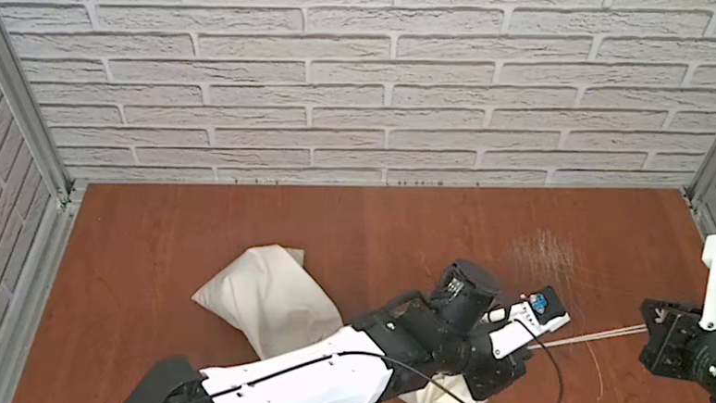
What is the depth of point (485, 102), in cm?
112.4
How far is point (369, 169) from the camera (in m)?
1.242
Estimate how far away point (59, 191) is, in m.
1.244
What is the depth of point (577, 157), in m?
1.221
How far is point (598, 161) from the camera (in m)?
1.227
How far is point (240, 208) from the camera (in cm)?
120.6
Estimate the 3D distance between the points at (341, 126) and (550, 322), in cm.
57.6
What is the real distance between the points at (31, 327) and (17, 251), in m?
0.148
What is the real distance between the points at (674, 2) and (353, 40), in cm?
47.8
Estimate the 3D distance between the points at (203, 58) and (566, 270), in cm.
68.6
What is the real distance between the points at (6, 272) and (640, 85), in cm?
108.2
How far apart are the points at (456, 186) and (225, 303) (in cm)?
51.4
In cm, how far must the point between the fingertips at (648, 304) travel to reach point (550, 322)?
10.2
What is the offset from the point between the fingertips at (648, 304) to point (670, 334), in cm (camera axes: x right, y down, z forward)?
-2.7, 2.0, -10.5
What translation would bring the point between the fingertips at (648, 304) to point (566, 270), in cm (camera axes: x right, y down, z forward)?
4.6, -2.4, 40.6
